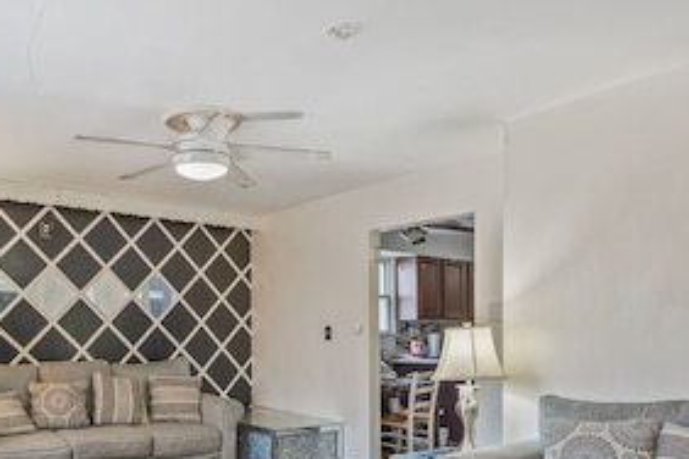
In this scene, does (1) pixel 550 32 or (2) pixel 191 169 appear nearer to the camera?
(1) pixel 550 32

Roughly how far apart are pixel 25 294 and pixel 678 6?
14.1ft

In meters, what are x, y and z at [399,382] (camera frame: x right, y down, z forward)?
(0.47, 1.43, 5.81)

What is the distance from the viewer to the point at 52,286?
15.5 ft

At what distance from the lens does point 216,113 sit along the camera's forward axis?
3.27 meters

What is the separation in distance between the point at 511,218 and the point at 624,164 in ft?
1.93

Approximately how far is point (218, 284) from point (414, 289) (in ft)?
6.69

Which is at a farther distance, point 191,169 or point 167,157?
point 167,157

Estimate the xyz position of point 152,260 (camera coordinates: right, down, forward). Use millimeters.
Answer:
(-1689, 278, 5333)

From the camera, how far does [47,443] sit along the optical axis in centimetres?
357

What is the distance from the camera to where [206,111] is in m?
3.26

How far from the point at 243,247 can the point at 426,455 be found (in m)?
3.31

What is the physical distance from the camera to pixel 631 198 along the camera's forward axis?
10.5 feet

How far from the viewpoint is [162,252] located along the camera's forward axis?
5.40m

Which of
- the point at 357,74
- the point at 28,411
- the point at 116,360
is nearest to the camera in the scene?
the point at 357,74

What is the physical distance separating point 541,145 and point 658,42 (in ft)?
2.54

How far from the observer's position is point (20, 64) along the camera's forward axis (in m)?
2.70

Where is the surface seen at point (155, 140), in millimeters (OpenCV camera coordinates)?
(-1149, -508, 3771)

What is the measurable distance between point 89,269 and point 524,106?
3403 millimetres

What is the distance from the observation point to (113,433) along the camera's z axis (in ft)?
13.0

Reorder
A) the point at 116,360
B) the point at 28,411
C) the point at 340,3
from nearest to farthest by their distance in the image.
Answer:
the point at 340,3 → the point at 28,411 → the point at 116,360

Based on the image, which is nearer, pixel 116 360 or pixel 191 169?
pixel 191 169

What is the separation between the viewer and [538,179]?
3569 millimetres
